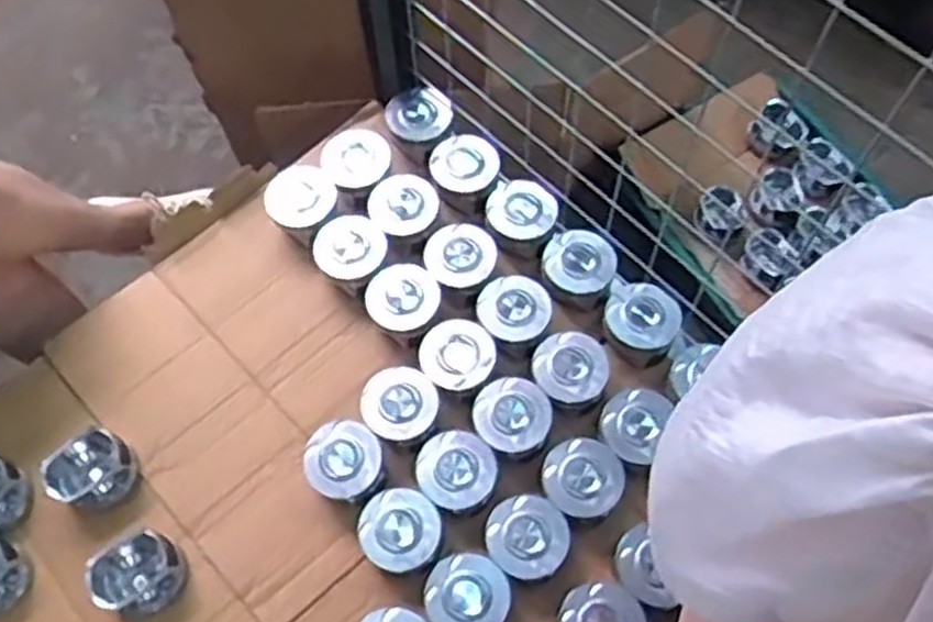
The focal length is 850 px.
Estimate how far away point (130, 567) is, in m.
0.78
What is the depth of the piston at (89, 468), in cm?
82.9
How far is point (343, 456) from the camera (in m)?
0.81
